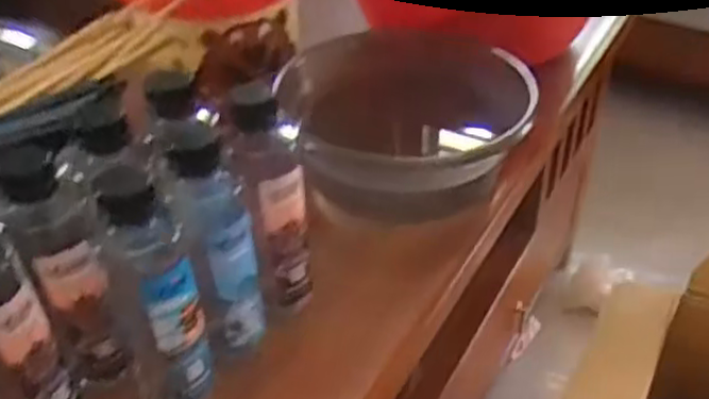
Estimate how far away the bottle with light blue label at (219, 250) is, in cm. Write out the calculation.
Edge pixels: (189, 120), (252, 347)
Actual span ≈ 15.9 cm
Span in the image = √((252 - 189)² + (347 - 120)²) = 236 px
Focal length ≈ 740 px
Depth = focal length · actual span / span in the image = 740 · 15.9 / 236 = 49.9 cm
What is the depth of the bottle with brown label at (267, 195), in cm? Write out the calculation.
Edge pixels: (240, 84), (301, 308)
Actual span ≈ 16.8 cm
Span in the image = √((301 - 240)² + (308 - 84)²) = 232 px
Depth = focal length · actual span / span in the image = 740 · 16.8 / 232 = 53.6 cm
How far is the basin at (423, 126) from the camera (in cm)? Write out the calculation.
Edge pixels: (275, 96), (539, 96)
Actual span ≈ 25.3 cm
Span in the image = 539 - 275 = 264 px
Depth = focal length · actual span / span in the image = 740 · 25.3 / 264 = 70.9 cm
